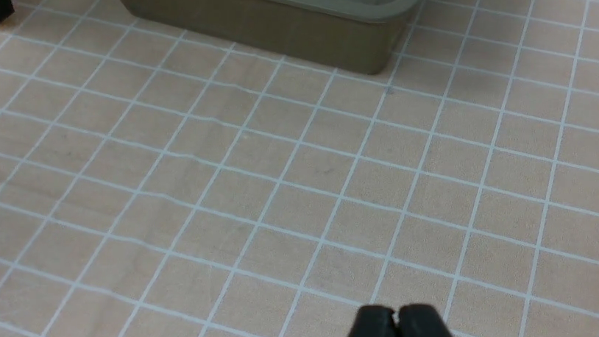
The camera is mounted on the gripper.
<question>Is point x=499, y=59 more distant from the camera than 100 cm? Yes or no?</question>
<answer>No</answer>
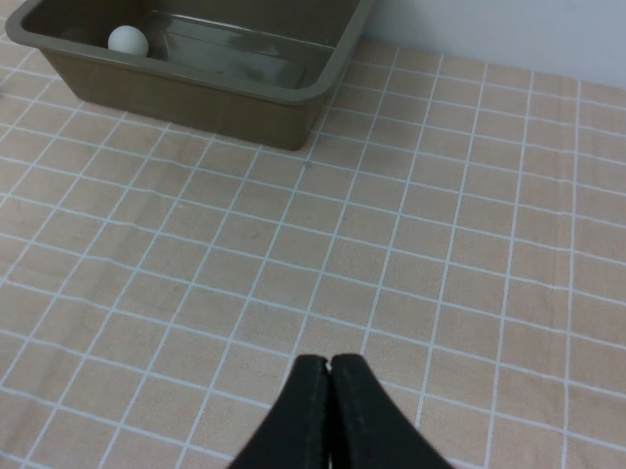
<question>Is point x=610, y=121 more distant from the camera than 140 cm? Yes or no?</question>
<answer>No</answer>
